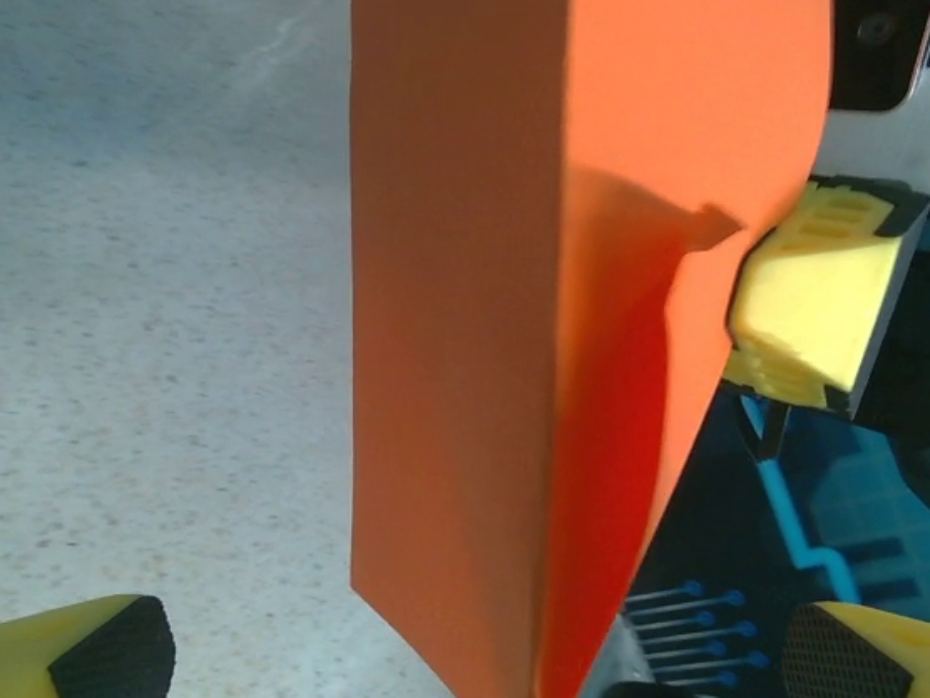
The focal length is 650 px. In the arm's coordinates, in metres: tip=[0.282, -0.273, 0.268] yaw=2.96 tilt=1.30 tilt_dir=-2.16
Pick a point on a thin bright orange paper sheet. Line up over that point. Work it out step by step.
Thin bright orange paper sheet: pixel (522, 521)
Where the gripper would land: left of the image
Offset right in the image ≈ 0.002 m
Offset up in the image ≈ 0.016 m
Image right, in the arm's axes = (cos(yaw), sin(yaw)) = (cos(2.96), sin(2.96)) = (-0.984, 0.181)
Image up, in the arm's axes = (-sin(yaw), cos(yaw)) = (-0.181, -0.984)
Move = offset right × image right + offset up × image up = 0.002 × (-0.984, 0.181) + 0.016 × (-0.181, -0.984) = (-0.005, -0.015) m
Target = tip + move = (0.282, -0.273) + (-0.005, -0.015) = (0.277, -0.288) m
Distance to move = √((-0.005)² + (-0.015)²) = 0.016 m
Lined up before the move (within 0.02 m)? 0.016 < 0.02, so yes
